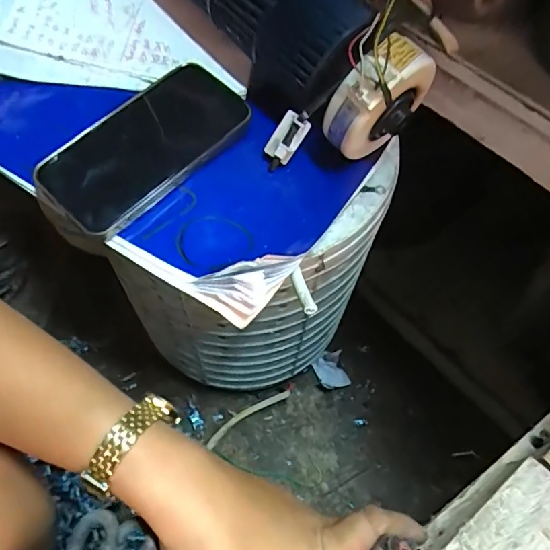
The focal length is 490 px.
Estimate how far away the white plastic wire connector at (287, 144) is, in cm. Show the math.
Opposite edges: (306, 114), (269, 170)
Actual size across the view ~ 5.2 cm
Size in pixels = sqrt((306 - 269)**2 + (170 - 114)**2) = 67 px
Distance = focal length * actual size / size in pixels = 490 * 5.2 / 67 = 38.0 cm
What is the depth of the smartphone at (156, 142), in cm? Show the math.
Opposite edges: (52, 222), (235, 92)
Actual size across the view ~ 17.2 cm
Size in pixels = sqrt((235 - 52)**2 + (222 - 92)**2) = 224 px
Distance = focal length * actual size / size in pixels = 490 * 17.2 / 224 = 37.6 cm
